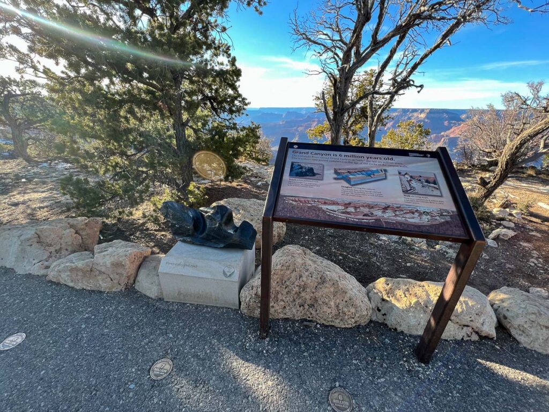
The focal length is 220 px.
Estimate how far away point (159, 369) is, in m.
2.307
